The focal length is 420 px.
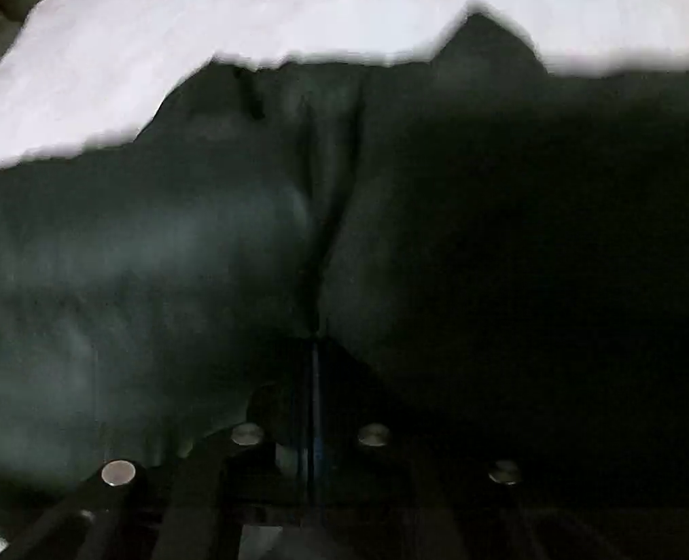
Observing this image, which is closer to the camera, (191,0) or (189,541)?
(189,541)

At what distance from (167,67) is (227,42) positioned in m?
0.052

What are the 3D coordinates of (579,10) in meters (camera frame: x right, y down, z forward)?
(0.120, -0.128, 0.151)

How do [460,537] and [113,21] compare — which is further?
[113,21]

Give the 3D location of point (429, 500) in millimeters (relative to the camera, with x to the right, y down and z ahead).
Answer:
(15, 38, 64)

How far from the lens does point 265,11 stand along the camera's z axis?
227 millimetres

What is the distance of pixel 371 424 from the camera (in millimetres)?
86

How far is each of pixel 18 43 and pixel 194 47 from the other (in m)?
0.682

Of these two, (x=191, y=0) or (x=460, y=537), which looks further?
(x=191, y=0)

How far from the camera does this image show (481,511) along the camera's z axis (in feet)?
0.207

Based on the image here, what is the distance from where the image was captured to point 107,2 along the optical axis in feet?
1.225

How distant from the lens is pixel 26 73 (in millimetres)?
401

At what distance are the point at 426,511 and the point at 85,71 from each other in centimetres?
42.3

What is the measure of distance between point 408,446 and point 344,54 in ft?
0.597

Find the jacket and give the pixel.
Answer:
(111, 261)

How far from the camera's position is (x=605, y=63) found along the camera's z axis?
0.139 m

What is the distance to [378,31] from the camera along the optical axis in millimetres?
186

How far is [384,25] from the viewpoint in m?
0.187
